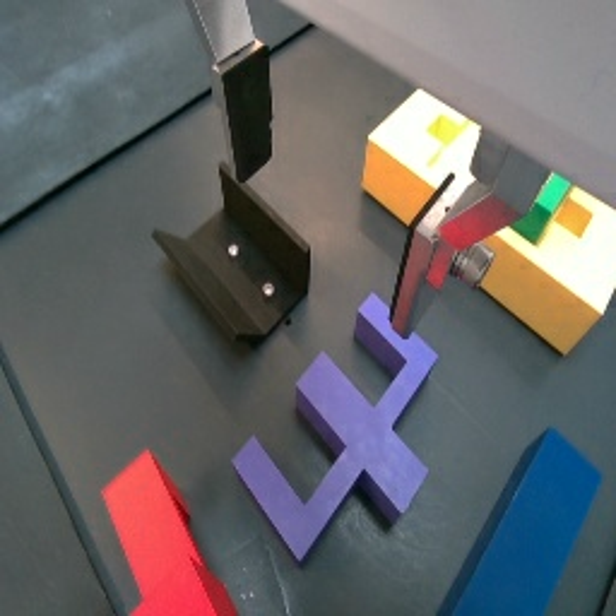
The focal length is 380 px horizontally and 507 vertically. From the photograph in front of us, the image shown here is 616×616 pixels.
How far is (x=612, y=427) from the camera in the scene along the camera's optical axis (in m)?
0.30

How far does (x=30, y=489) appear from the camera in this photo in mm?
266

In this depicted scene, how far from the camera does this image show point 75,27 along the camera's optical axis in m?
0.41

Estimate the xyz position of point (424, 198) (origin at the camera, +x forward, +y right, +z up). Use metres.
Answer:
(0.359, 0.118, 0.079)

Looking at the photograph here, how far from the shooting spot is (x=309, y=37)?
565mm

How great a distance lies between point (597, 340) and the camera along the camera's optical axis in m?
0.34

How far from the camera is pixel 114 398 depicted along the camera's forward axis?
313 mm

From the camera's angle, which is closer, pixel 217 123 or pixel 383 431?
pixel 383 431

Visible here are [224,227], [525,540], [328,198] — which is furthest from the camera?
[328,198]

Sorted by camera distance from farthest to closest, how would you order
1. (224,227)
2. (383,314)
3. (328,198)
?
(328,198), (224,227), (383,314)

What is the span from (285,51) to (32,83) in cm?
32.0

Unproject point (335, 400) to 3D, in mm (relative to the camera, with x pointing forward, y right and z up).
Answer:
(280, 26, -52)

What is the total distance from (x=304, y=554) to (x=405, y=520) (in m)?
0.08

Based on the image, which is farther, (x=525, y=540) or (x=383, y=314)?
(x=383, y=314)

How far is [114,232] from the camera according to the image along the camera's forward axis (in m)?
0.39

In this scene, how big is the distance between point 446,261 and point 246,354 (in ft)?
0.79

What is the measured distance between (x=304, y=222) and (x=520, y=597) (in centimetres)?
29.5

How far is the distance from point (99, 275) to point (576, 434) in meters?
0.44

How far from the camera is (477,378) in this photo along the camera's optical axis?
321 mm

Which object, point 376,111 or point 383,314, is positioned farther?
point 376,111

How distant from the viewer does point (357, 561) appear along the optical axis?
0.26 meters

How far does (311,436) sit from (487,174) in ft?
0.76

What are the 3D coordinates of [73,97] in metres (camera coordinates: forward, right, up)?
(0.411, -0.252, 0.175)
